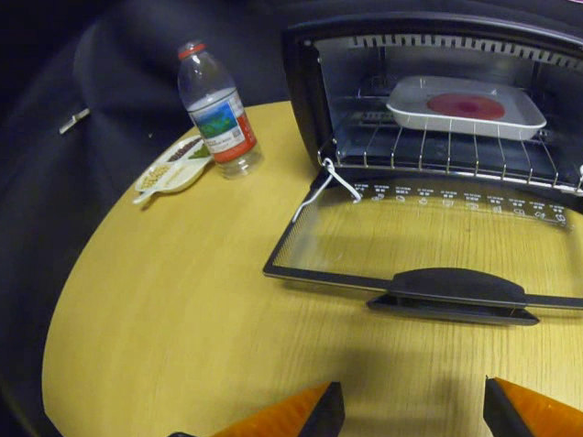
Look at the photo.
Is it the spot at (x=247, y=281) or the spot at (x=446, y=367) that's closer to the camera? The spot at (x=446, y=367), it seems.
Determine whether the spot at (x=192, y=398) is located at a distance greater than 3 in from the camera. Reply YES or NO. YES
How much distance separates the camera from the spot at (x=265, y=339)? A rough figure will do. Approximately 8 in.
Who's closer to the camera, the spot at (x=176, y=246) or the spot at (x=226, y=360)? The spot at (x=226, y=360) is closer.
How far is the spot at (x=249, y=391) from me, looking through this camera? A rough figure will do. The spot at (x=249, y=391) sits about 7 in away.
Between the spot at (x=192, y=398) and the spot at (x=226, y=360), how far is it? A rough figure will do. I get 2 in.
